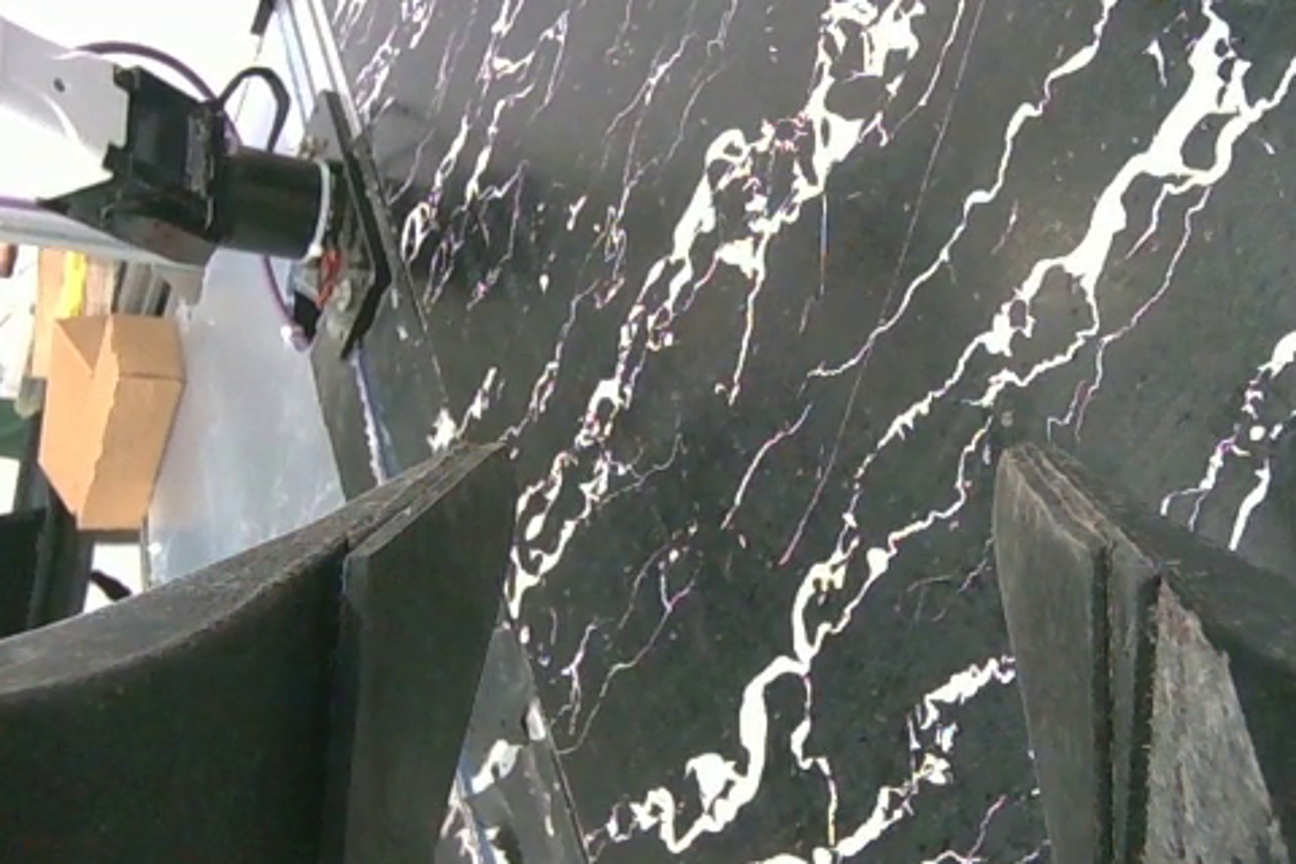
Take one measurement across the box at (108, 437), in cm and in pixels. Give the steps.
Real size ≈ 20.1 cm
Endpoints: (98, 529), (122, 317)
Size in pixels = √((122 - 98)² + (529 - 317)²) = 213 px
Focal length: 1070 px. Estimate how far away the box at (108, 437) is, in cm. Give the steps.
Distance = focal length × real size / size in pixels = 1070 × 20.1 / 213 = 101.0 cm
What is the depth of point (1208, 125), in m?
0.226
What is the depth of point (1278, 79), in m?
0.215
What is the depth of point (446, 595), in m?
0.123
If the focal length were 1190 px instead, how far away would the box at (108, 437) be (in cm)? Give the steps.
Distance = focal length × real size / size in pixels = 1190 × 20.1 / 213 = 112.3 cm
